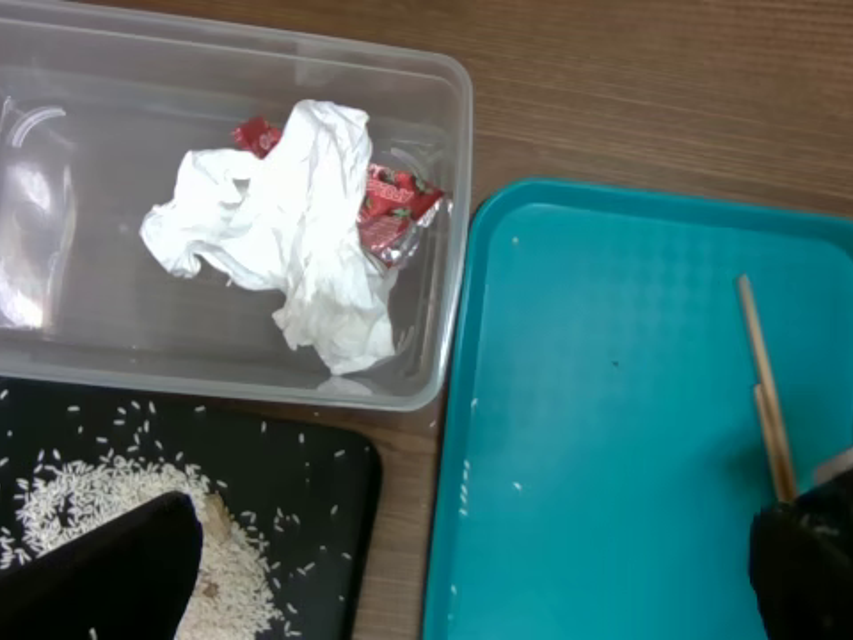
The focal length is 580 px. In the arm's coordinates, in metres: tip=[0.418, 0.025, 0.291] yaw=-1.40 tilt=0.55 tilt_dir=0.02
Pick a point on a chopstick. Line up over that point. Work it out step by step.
Chopstick: at (766, 400)
Where the gripper would land: (435, 408)
Gap right in the picture ≈ 0.233 m
Gap up in the picture ≈ 0.007 m
Picture right, in the arm's axes = (cos(yaw), sin(yaw)) = (cos(-1.40), sin(-1.40)) = (0.170, -0.985)
Picture up, in the arm's axes = (-sin(yaw), cos(yaw)) = (0.985, 0.170)
Move = gap right * picture right + gap up * picture up = 0.233 * (0.170, -0.985) + 0.007 * (0.985, 0.170) = (0.047, -0.228) m
Goal = tip + move = (0.418, 0.025) + (0.047, -0.228) = (0.465, -0.203) m
Length of the move = sqrt(0.047^2 + (-0.228)^2) = 0.233 m
Lined up already (within 0.02 m)? 0.233 >= 0.02, so no
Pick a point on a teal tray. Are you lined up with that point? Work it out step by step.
Teal tray: at (608, 480)
Where the gripper would land: (435, 408)
Gap right in the picture ≈ 0.119 m
Gap up in the picture ≈ -0.048 m
Picture right, in the arm's axes = (cos(yaw), sin(yaw)) = (cos(-1.40), sin(-1.40)) = (0.170, -0.985)
Picture up, in the arm's axes = (-sin(yaw), cos(yaw)) = (0.985, 0.170)
Move = gap right * picture right + gap up * picture up = 0.119 * (0.170, -0.985) + (-0.048) * (0.985, 0.170) = (-0.027, -0.125) m
Goal = tip + move = (0.418, 0.025) + (-0.027, -0.125) = (0.391, -0.100) m
Length of the move = sqrt((-0.027)^2 + (-0.125)^2) = 0.128 m
Lined up (within 0.02 m)? 0.128 >= 0.02, so no
